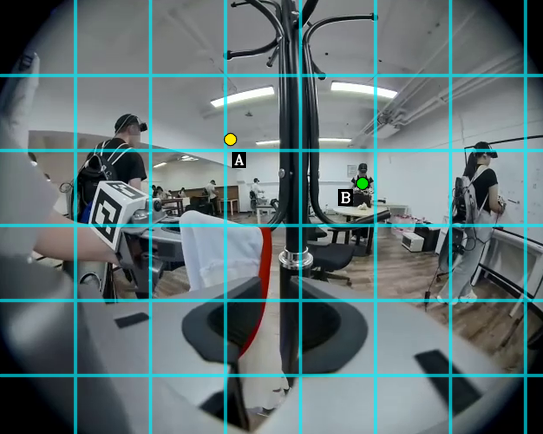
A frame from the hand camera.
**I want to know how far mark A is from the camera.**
4.66 m

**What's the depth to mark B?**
2.26 m

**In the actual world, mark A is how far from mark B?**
4.83 m

